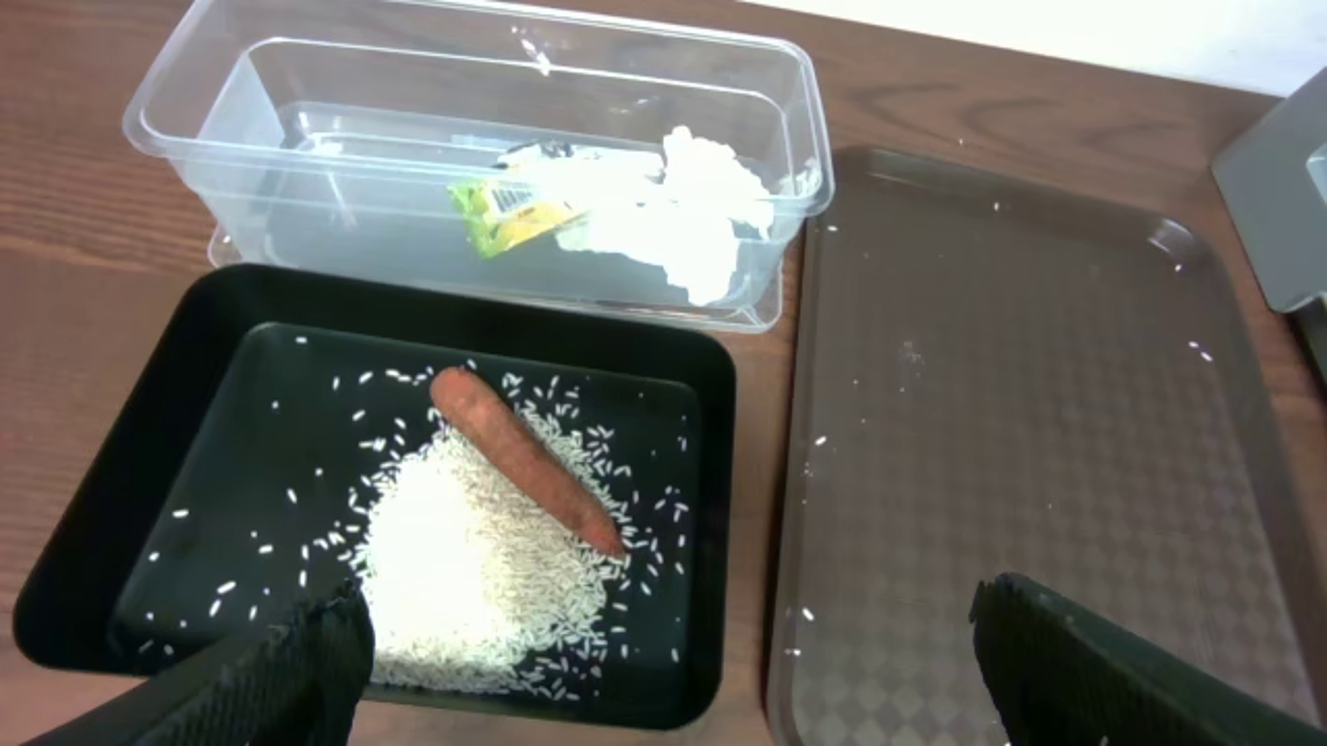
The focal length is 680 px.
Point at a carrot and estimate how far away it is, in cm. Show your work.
Pixel: (467, 403)
Endpoints: (439, 375), (621, 556)
Apparent size = sqrt((621 - 439)**2 + (556 - 375)**2) = 257 px
Physical size ~ 12.4 cm
Depth = focal length * physical size / apparent size = 680 * 12.4 / 257 = 32.8 cm
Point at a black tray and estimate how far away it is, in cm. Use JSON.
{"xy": [233, 425], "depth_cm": 33.0}
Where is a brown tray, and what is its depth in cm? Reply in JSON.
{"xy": [1033, 436], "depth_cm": 39.2}
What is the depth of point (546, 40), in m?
0.386
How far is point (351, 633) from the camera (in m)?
0.097
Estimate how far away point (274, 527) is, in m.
0.309
